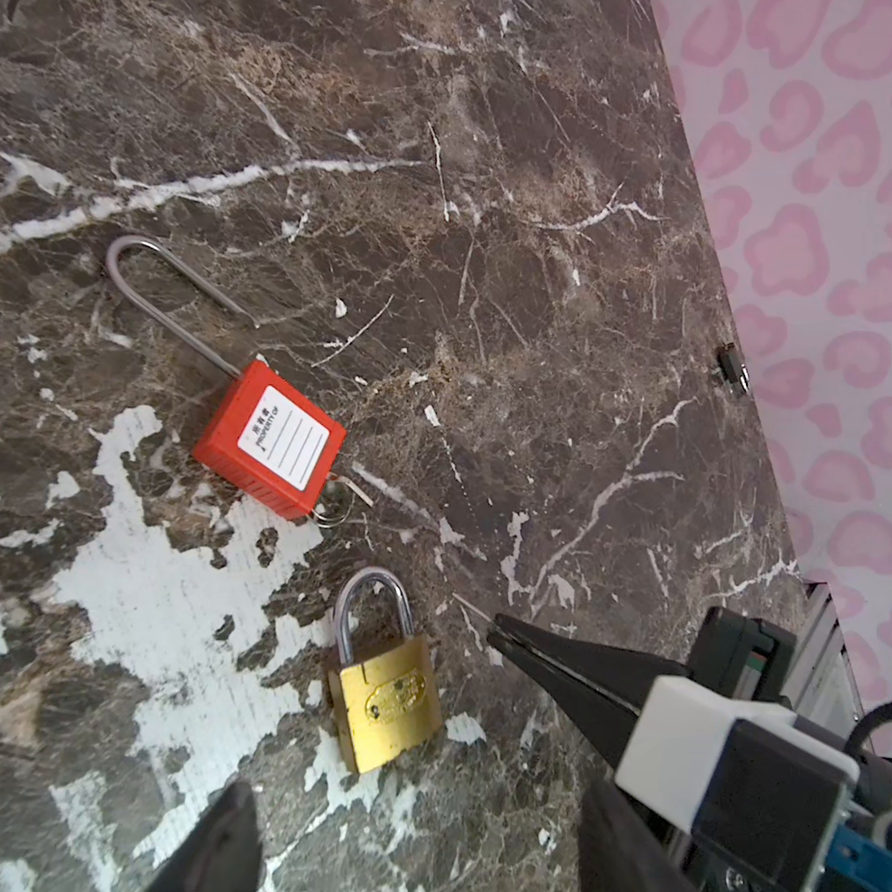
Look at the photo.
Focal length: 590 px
<question>Suppose the picture is rotated 180 degrees. Which side of the gripper would the red padlock at pixel [270, 442] then be on, right or left?</question>
<answer>right</answer>
<question>If y grows downward from the top of the photo, does the red padlock at pixel [270, 442] have a smaller y than the brass padlock at pixel [387, 712]?</question>
<answer>yes</answer>
